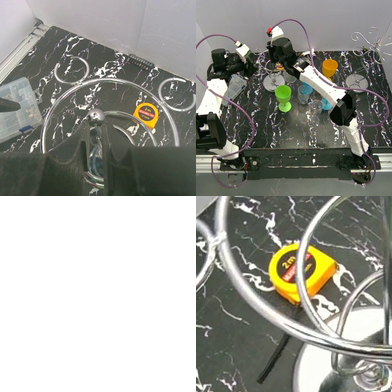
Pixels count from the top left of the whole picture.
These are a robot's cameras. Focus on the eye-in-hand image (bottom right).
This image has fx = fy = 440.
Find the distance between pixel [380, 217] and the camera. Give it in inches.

It's 18.9in away.

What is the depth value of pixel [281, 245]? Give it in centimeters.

Somewhere near 48.6cm.

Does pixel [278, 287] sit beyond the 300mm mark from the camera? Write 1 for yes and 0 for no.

1

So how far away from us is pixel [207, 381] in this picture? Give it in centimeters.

Roughly 42.3cm from the viewpoint.

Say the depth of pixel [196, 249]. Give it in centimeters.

It's roughly 50.6cm from the lens.

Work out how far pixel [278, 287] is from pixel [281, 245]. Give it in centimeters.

Roughly 6.6cm.

